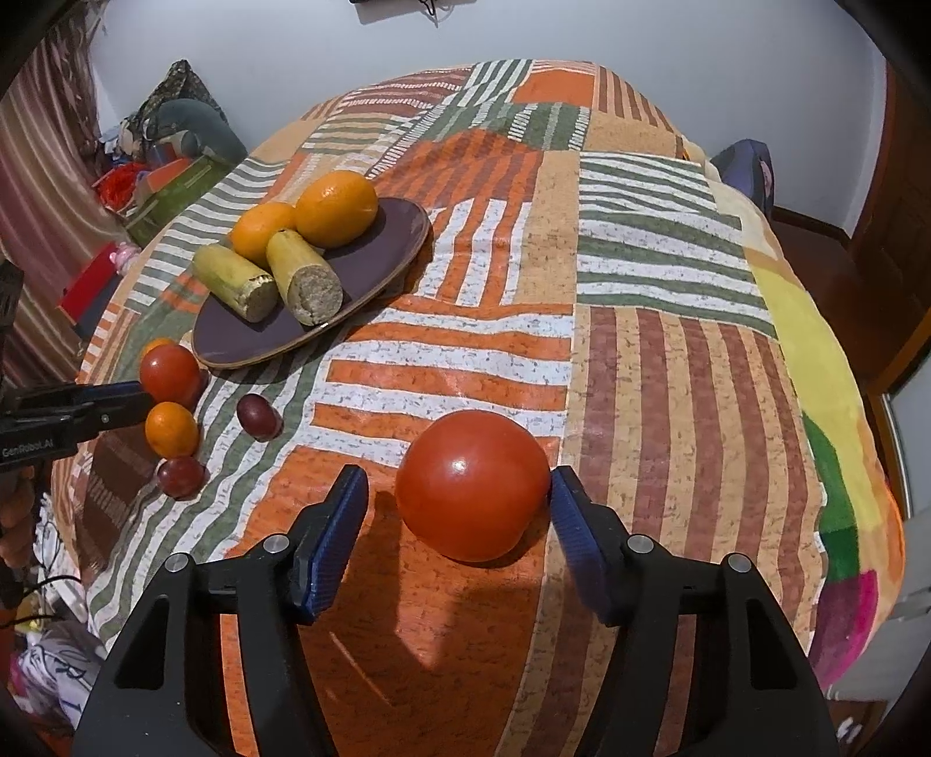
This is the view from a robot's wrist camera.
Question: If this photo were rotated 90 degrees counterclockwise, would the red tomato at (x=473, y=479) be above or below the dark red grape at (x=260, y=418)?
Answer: above

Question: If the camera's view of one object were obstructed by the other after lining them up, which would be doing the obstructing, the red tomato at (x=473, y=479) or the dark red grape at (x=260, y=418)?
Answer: the red tomato

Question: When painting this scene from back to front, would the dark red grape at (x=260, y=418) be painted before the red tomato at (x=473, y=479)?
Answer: yes

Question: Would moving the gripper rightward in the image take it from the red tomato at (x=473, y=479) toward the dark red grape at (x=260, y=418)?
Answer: no

